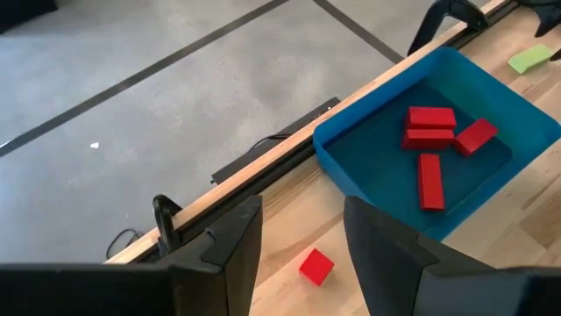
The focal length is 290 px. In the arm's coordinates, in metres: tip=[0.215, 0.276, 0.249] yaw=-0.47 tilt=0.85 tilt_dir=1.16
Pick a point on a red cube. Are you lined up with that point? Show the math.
Red cube: at (316, 265)
Going straight down, the gripper lands at: (305, 280)
Gap right in the picture ≈ 0.012 m
Gap up in the picture ≈ 0.013 m
Picture right, in the arm's axes = (cos(yaw), sin(yaw)) = (cos(-0.47), sin(-0.47)) = (0.892, -0.453)
Picture up, in the arm's axes = (-sin(yaw), cos(yaw)) = (0.453, 0.892)
Move = gap right × picture right + gap up × picture up = 0.012 × (0.892, -0.453) + 0.013 × (0.453, 0.892) = (0.017, 0.006) m
Goal = tip + move = (0.215, 0.276) + (0.017, 0.006) = (0.232, 0.282) m
Distance to move = √(0.017² + 0.006²) = 0.018 m
Lined up (within 0.02 m)? 0.018 < 0.02, so yes
